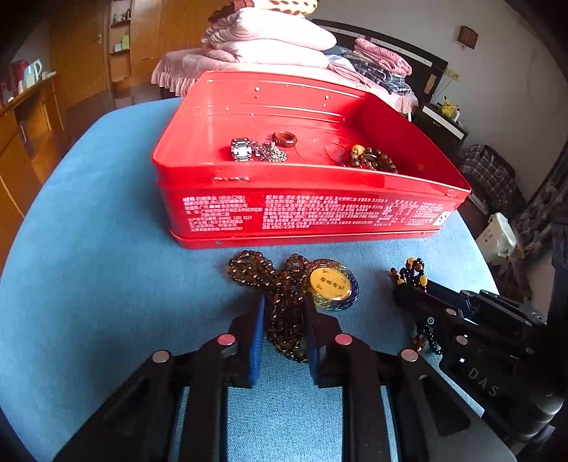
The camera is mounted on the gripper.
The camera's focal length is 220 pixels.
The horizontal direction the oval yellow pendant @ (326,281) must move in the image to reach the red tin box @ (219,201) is left.
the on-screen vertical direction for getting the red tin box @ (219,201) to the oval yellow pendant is down
